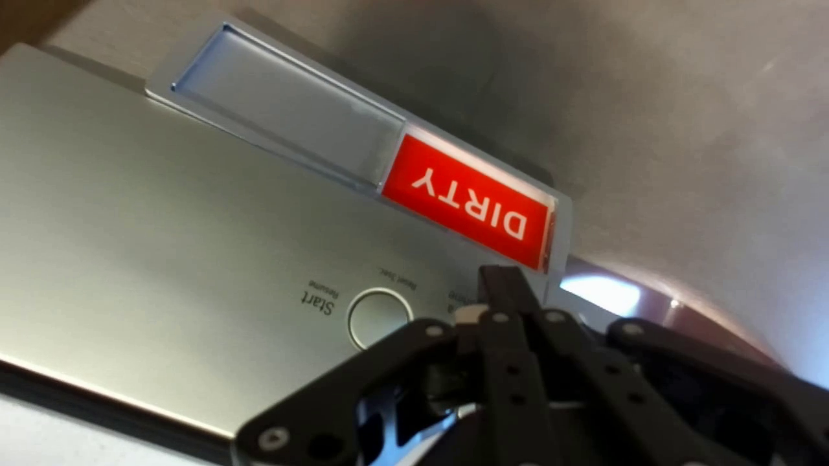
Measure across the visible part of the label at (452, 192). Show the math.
Actual size ≈ 7.7 cm
Endpoints: (393, 163), (547, 240)
Size in pixels = √((547 - 393)² + (240 - 163)²) = 172 px
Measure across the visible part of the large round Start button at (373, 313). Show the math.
Actual size ≈ 2.2 cm
Endpoints: (349, 329), (401, 296)
Size in pixels = √((401 - 349)² + (329 - 296)²) = 62 px
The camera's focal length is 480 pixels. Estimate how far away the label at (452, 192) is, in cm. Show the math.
Distance = focal length × actual size / size in pixels = 480 × 7.7 / 172 = 21.5 cm
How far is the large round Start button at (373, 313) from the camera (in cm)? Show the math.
Distance = focal length × actual size / size in pixels = 480 × 2.2 / 62 = 17.0 cm
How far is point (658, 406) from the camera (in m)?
0.086
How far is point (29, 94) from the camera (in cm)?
15.3
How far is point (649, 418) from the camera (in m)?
0.082
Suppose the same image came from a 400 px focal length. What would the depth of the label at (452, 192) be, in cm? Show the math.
Distance = focal length × actual size / size in pixels = 400 × 7.7 / 172 = 17.9 cm
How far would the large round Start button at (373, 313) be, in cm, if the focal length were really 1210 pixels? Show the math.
Distance = focal length × actual size / size in pixels = 1210 × 2.2 / 62 = 42.9 cm
